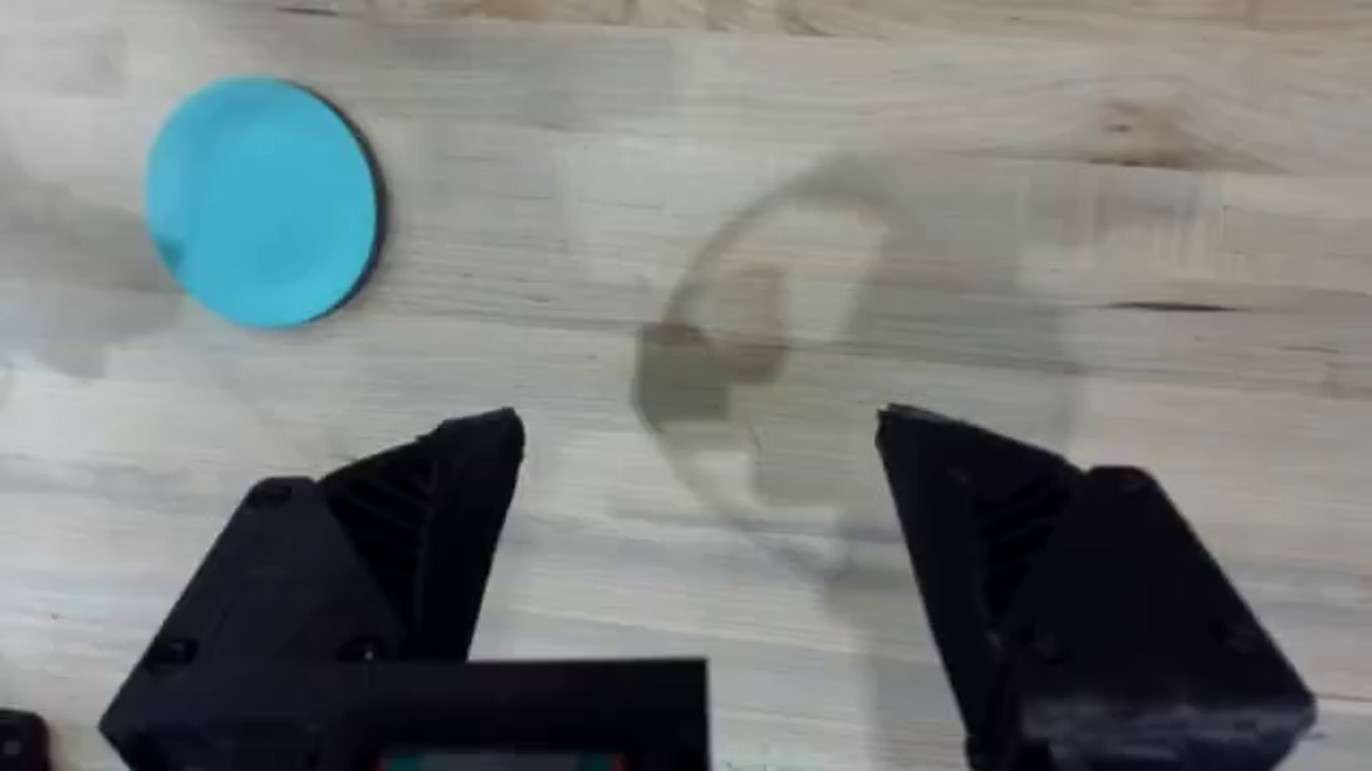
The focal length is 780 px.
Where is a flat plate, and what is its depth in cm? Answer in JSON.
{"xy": [262, 202], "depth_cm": 37.0}
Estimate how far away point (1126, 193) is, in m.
0.33
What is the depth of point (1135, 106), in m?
0.33
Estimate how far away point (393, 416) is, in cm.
38.5
